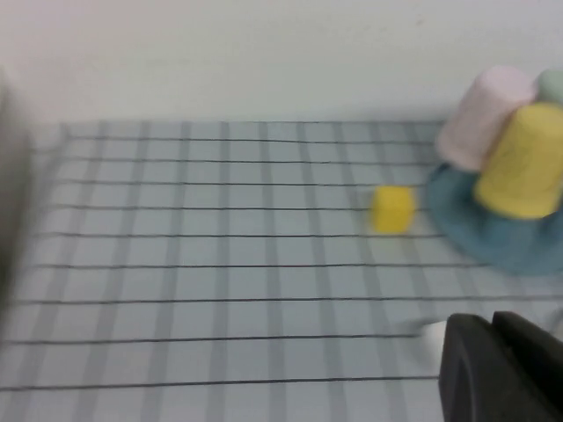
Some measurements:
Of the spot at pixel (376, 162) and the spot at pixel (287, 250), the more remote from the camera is the spot at pixel (376, 162).
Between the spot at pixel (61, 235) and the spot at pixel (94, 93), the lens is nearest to the spot at pixel (61, 235).
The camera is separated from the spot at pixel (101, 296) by 514 millimeters.
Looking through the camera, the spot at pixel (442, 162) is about 745 millimeters away.
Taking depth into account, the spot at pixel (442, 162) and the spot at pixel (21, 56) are 561 millimeters apart.
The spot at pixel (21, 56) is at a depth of 661 millimeters.
